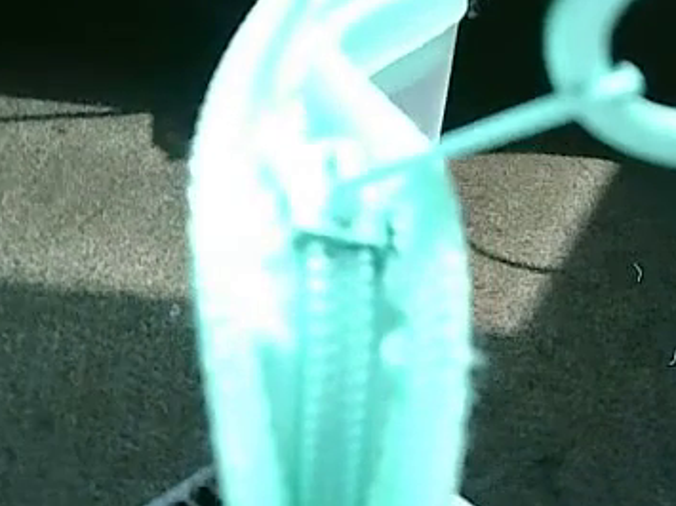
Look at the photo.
**Question:** Which is the far one, the mint-green translucent plastic pouch @ (328,252) or point (115,44)?
**Answer:** point (115,44)

**Question:** Which is the far one, point (101,499) or point (138,23)?
**Answer:** point (138,23)

**Question:** Which is the far one, point (244,503) or point (96,86)?
**Answer:** point (96,86)

**Question:** how far is it the mint-green translucent plastic pouch @ (328,252) to point (115,44)
Answer in cm. Roughly is fine.
**Answer:** 32 centimetres

**Question:** Roughly how far is point (244,503) from point (31,484) in the actual scene? Answer in cm. Roughly is fine.
**Answer:** 23 centimetres

**Question:** How far from the camera would you say point (31,484) is? Answer in cm. Roughly is fine.
**Answer:** 29 centimetres

**Question:** How far into the scene is point (604,350), counting from the camera? Answer in cm. Roughly is fine.
**Answer:** 33 centimetres

